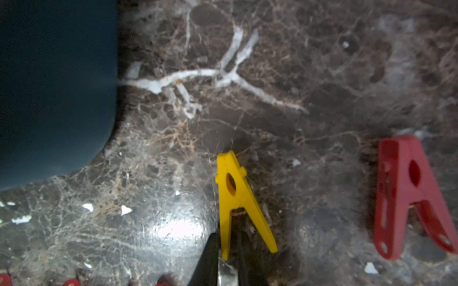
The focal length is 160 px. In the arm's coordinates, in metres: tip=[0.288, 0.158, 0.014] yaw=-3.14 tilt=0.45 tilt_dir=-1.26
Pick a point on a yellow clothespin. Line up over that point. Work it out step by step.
Yellow clothespin: pixel (236, 195)
Spot straight below the gripper: (227, 238)
Error right in the image ≈ 0.005 m
Error up in the image ≈ 0.027 m
Image right, in the arm's axes = (cos(yaw), sin(yaw)) = (cos(-3.14), sin(-3.14)) = (-1.000, -0.002)
Image up, in the arm's axes = (-sin(yaw), cos(yaw)) = (0.002, -1.000)
Move = error right × image right + error up × image up = 0.005 × (-1.000, -0.002) + 0.027 × (0.002, -1.000) = (-0.005, -0.027) m
Goal = tip + move = (0.288, 0.158) + (-0.005, -0.027) = (0.283, 0.131) m
Length of the move = √((-0.005)² + (-0.027)²) = 0.027 m
Lined up before moving (within 0.02 m)? 0.027 ≥ 0.02, so no
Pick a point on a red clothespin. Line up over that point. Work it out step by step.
Red clothespin: pixel (406, 193)
Spot straight below the gripper: (227, 238)
Error right in the image ≈ 0.084 m
Error up in the image ≈ 0.032 m
Image right, in the arm's axes = (cos(yaw), sin(yaw)) = (cos(-3.14), sin(-3.14)) = (-1.000, -0.002)
Image up, in the arm's axes = (-sin(yaw), cos(yaw)) = (0.002, -1.000)
Move = error right × image right + error up × image up = 0.084 × (-1.000, -0.002) + 0.032 × (0.002, -1.000) = (-0.084, -0.032) m
Goal = tip + move = (0.288, 0.158) + (-0.084, -0.032) = (0.204, 0.126) m
Length of the move = √((-0.084)² + (-0.032)²) = 0.090 m
Lined up before moving (within 0.02 m)? 0.090 ≥ 0.02, so no
